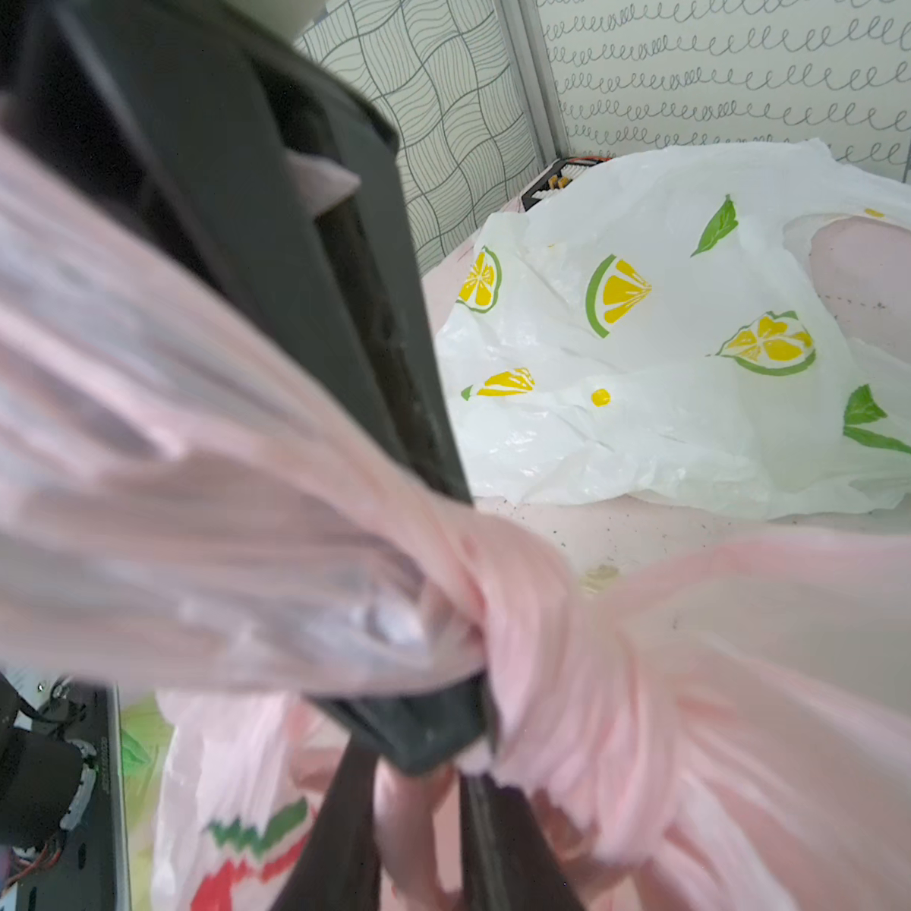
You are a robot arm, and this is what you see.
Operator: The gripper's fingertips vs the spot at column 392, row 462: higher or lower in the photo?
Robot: lower
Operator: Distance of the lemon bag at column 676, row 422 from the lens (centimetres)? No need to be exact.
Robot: 28 cm
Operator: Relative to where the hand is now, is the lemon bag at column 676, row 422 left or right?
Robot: right
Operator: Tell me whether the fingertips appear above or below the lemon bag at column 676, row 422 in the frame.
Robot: below
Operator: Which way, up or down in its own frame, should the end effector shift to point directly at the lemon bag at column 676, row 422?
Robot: down
